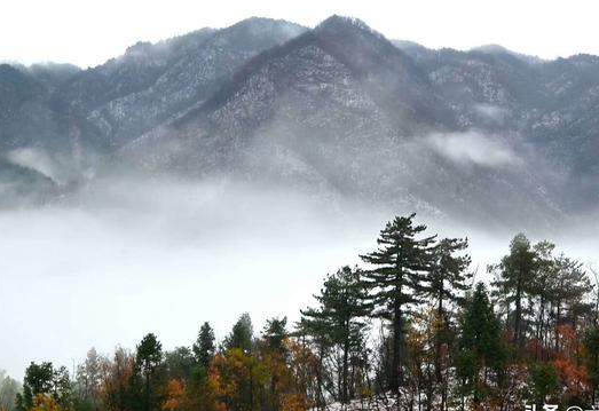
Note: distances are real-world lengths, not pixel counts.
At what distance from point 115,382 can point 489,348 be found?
176 ft

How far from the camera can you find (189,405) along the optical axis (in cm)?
4344

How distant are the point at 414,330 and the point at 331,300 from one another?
23.6ft

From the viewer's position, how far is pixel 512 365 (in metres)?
43.5

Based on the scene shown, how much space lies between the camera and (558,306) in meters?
49.1

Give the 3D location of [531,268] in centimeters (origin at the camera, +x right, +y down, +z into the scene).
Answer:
(2041, 554, 4609)

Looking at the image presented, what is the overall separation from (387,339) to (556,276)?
16.4 meters

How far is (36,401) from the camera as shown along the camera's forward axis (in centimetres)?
4970

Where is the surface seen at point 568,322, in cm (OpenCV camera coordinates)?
(2886, 1253, 5643)

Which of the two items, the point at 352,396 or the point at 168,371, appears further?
the point at 168,371

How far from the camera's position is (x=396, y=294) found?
39.6 m

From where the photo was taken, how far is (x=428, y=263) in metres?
40.5

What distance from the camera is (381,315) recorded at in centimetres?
4098

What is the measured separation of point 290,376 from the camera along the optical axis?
53.9 m

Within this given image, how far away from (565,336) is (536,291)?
652 centimetres

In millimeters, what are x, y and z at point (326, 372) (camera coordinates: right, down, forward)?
(3239, 19573, 62236)

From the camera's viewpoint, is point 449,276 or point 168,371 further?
point 168,371

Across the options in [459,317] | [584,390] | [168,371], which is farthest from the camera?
[168,371]

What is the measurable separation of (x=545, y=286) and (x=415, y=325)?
486 inches

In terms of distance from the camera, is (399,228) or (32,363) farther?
(32,363)

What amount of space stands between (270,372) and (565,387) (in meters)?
24.9

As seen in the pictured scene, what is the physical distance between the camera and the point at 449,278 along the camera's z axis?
41.7m

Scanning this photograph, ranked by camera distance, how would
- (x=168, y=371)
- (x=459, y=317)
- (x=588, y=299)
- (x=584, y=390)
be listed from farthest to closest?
(x=168, y=371), (x=588, y=299), (x=459, y=317), (x=584, y=390)
